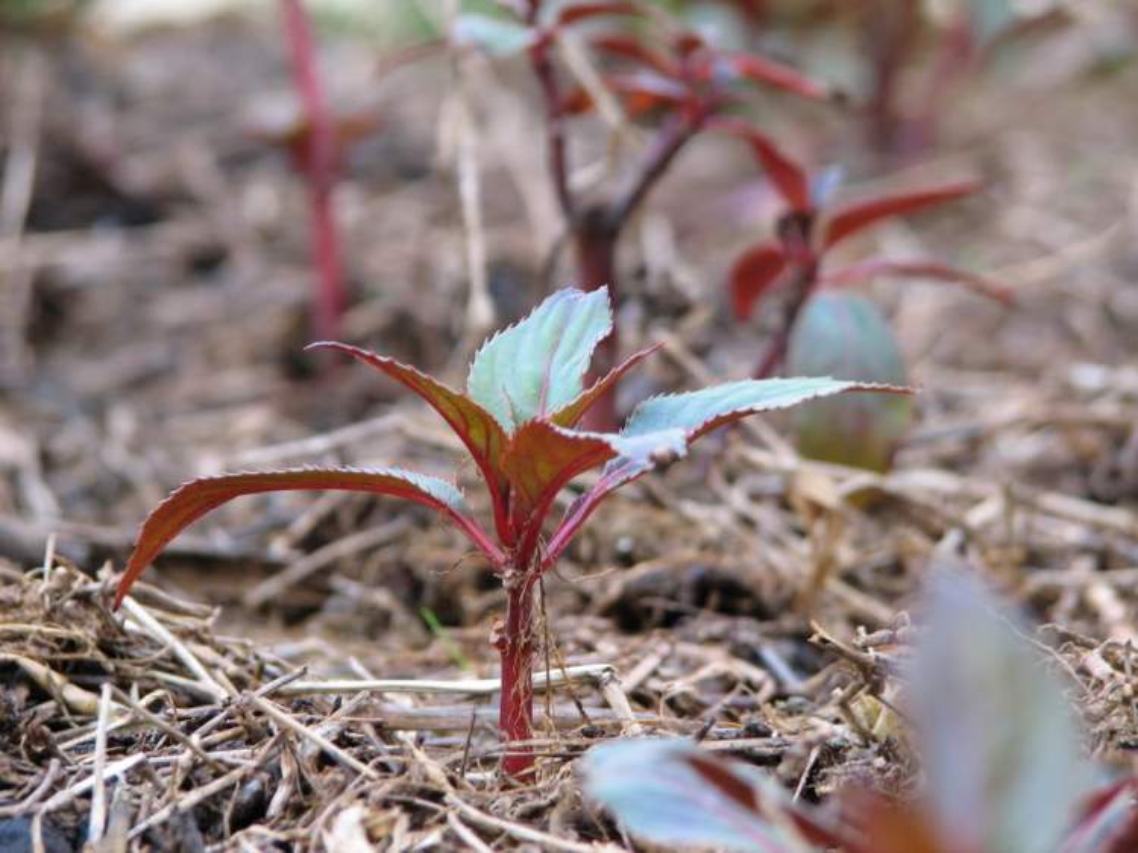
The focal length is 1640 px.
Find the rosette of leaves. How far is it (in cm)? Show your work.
Location: (516, 459)
Edge pixels: (122, 586), (874, 386)
Span in the image = sqrt((874 - 122)**2 + (586 - 386)**2) = 778 px
Physical span ~ 13.3 cm
Distance from the camera = focal length * physical span / span in the image = 1640 * 13.3 / 778 = 28.0 cm
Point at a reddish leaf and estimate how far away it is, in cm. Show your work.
Location: (293, 480)
Edge pixels: (144, 522), (457, 489)
Span in the image = sqrt((457 - 144)**2 + (522 - 489)**2) = 315 px
Physical span ~ 5.3 cm
Distance from the camera = focal length * physical span / span in the image = 1640 * 5.3 / 315 = 27.6 cm
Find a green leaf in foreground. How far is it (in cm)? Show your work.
Location: (540, 358)
Edge pixels: (486, 409), (607, 293)
Span in the image = sqrt((607 - 486)**2 + (409 - 293)**2) = 168 px
Physical span ~ 2.9 cm
Distance from the camera = focal length * physical span / span in the image = 1640 * 2.9 / 168 = 28.3 cm
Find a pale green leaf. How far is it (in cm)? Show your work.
Location: (853, 358)
Edge pixels: (832, 290), (865, 468)
Span in the image = sqrt((865 - 832)**2 + (468 - 290)**2) = 181 px
Physical span ~ 4.5 cm
Distance from the camera = focal length * physical span / span in the image = 1640 * 4.5 / 181 = 40.8 cm
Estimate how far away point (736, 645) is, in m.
0.372
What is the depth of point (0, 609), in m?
0.334
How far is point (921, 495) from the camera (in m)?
0.433
